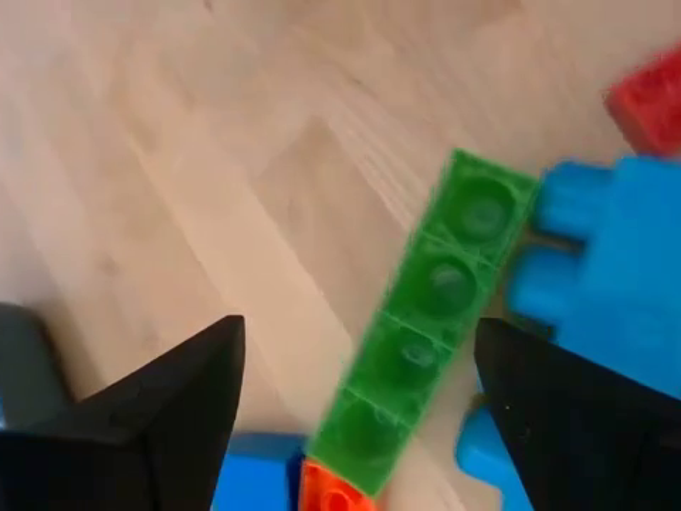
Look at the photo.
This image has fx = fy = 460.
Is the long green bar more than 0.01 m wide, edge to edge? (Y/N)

Y.

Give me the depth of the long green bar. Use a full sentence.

The long green bar appears at a camera distance of 0.16 m.

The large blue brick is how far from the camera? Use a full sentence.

The camera's distance to the large blue brick comes out to 0.14 m.

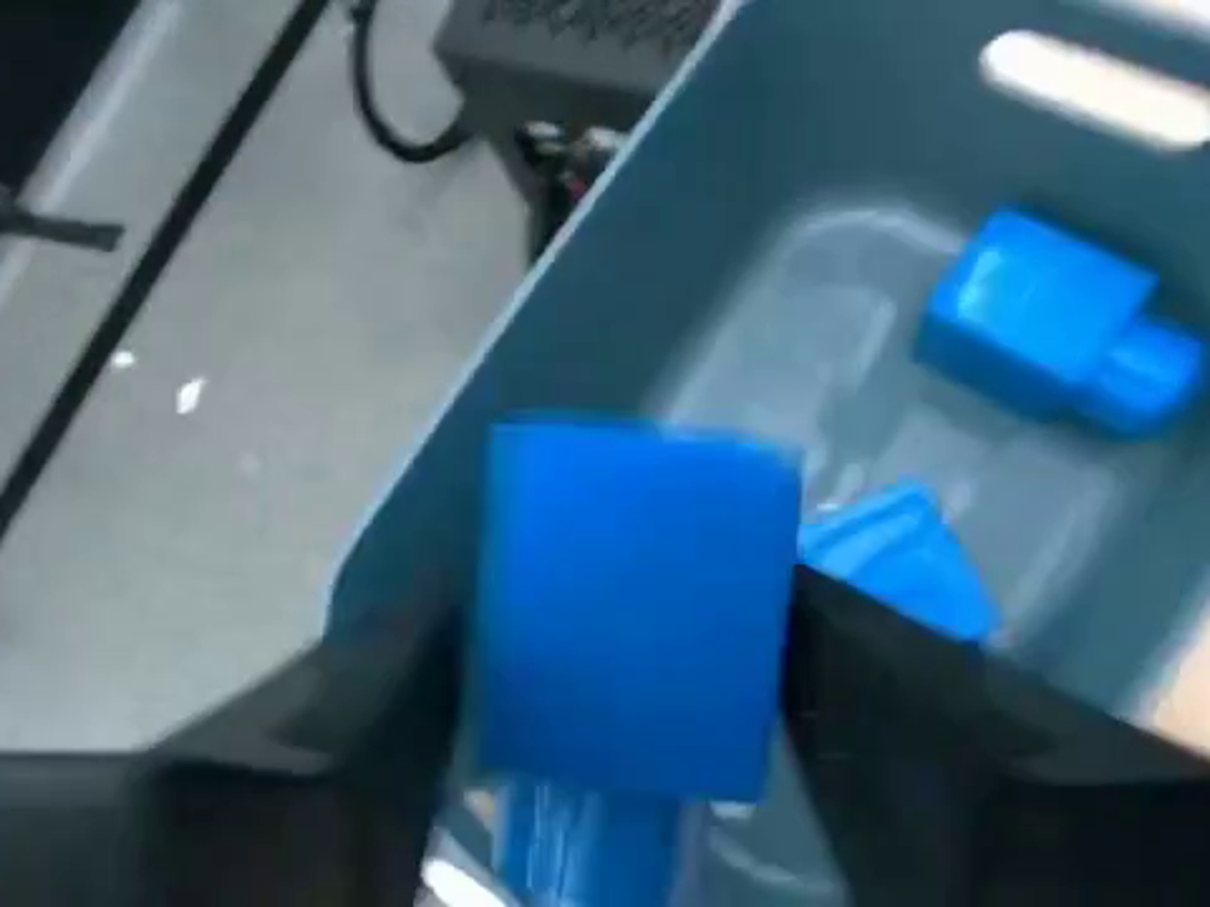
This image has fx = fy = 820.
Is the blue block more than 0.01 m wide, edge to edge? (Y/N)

Y.

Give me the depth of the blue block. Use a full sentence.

The blue block appears at a camera distance of 0.09 m.

